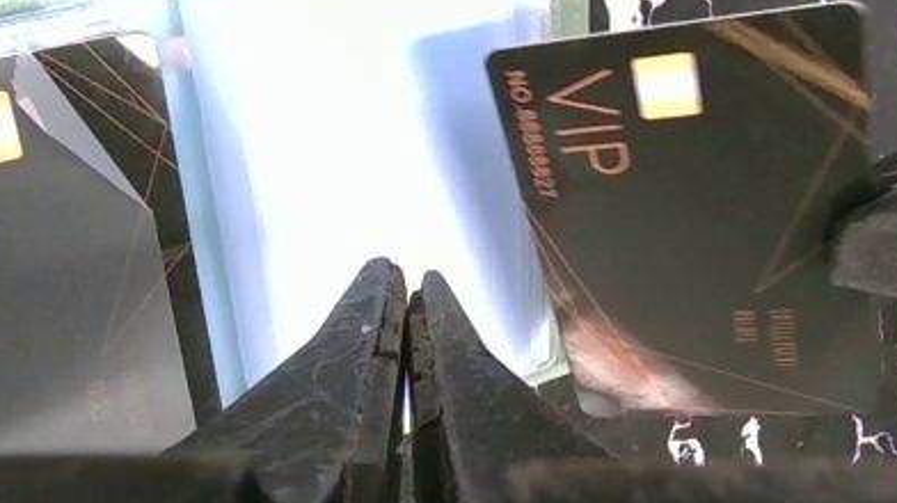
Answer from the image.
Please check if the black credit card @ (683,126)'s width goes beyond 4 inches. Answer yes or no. No
